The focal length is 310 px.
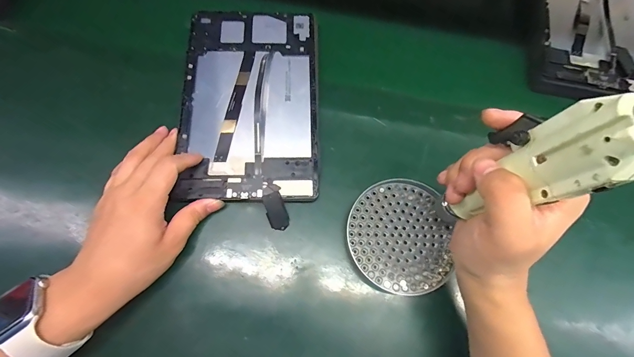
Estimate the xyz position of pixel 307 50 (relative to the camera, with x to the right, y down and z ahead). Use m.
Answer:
(-0.011, -0.155, 0.376)

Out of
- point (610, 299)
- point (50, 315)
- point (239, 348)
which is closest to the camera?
point (50, 315)

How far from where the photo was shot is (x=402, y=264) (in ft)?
1.022

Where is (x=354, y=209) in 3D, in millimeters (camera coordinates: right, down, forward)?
(39, 32, 326)

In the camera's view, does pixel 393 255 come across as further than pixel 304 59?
No

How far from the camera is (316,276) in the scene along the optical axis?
0.315 meters

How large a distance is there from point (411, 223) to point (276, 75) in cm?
23.0

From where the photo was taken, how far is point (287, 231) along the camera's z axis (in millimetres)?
328

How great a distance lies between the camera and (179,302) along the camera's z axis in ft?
0.974

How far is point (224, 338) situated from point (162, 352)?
57mm

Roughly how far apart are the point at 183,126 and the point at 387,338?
30.4 cm

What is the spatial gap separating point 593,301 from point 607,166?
0.932 ft

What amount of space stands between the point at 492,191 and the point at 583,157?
4.6 centimetres

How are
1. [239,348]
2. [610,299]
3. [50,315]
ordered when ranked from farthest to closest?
1. [610,299]
2. [239,348]
3. [50,315]

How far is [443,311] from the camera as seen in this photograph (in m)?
0.295

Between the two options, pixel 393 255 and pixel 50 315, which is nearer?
pixel 50 315

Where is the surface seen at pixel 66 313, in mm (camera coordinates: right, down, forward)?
(-197, 106, 244)

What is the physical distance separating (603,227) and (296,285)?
35.4 cm

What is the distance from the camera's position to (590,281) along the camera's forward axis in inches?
13.38

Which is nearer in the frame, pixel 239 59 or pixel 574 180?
pixel 574 180

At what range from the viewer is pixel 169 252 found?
285 mm

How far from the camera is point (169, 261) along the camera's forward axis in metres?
0.291

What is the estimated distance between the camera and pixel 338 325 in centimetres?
30.2
